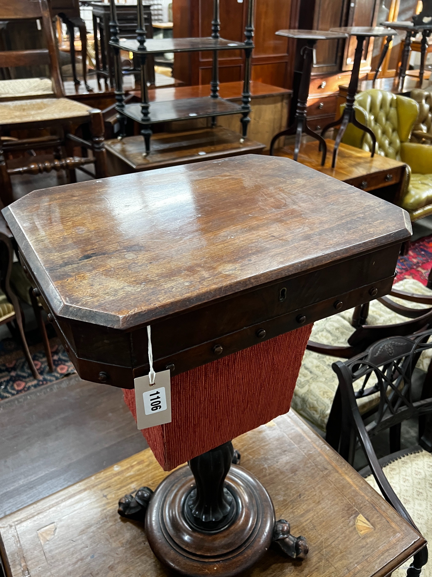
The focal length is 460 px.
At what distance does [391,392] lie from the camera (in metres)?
1.57

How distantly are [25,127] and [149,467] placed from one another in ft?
5.27

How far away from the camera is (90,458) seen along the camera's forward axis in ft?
4.33

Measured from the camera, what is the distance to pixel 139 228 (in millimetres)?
699

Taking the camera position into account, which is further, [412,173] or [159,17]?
[159,17]

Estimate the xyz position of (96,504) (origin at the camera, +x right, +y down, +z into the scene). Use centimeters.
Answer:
(-29, 52, 109)

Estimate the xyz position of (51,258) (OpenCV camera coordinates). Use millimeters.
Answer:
(-222, -41, 618)

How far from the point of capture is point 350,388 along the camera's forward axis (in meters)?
1.20

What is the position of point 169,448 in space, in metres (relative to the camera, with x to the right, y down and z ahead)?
(-0.08, 0.28, 0.80)

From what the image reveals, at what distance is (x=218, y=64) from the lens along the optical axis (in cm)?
369

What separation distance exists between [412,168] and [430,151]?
0.18 meters

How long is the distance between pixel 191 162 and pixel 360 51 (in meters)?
1.27

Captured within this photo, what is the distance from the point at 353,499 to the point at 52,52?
91.4 inches

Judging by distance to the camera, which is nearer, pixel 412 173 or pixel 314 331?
pixel 314 331

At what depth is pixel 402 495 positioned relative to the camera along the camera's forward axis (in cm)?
125

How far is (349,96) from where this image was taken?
9.76 feet

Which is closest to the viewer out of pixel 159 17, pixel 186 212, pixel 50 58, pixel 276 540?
pixel 186 212

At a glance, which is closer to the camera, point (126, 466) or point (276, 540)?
point (276, 540)

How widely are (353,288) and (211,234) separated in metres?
0.25

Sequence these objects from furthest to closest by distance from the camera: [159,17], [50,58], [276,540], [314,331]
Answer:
[159,17] > [50,58] > [314,331] > [276,540]

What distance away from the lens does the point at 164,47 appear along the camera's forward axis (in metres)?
2.23

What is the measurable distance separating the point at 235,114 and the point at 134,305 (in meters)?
2.59

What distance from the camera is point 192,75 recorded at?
139 inches
